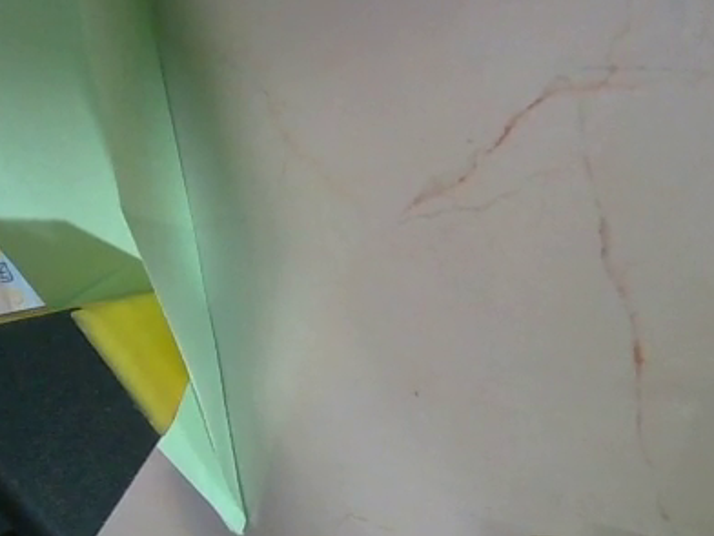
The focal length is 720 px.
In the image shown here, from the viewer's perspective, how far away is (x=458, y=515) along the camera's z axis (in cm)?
13.3

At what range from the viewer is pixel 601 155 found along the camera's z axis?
0.085 metres

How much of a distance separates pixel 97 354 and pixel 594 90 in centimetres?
12.6

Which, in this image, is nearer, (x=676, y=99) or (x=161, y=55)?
(x=676, y=99)

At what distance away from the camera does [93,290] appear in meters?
0.196

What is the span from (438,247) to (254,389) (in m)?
0.097

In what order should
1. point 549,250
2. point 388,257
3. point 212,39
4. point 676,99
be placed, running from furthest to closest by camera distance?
point 212,39
point 388,257
point 549,250
point 676,99

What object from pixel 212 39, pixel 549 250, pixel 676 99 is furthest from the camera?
pixel 212 39

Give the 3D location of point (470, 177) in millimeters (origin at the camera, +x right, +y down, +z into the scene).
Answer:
(17, -13, 105)

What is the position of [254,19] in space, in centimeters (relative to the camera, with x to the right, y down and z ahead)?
(-1.9, -4.7, 14.0)

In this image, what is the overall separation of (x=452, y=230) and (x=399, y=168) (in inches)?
0.56

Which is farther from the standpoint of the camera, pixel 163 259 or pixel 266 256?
pixel 163 259

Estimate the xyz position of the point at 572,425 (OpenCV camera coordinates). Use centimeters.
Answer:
(3.2, 2.3, 10.1)

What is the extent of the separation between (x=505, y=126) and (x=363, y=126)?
0.032 metres

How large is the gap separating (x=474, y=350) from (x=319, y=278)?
0.146 feet

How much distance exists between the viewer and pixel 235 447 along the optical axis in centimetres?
22.1

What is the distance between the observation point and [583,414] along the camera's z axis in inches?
3.90

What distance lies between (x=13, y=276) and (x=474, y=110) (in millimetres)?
314

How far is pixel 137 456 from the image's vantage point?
16.9cm

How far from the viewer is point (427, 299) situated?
0.121 meters

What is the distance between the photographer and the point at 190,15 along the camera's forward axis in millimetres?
160

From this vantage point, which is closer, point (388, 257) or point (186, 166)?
point (388, 257)

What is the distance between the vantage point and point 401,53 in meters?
0.109
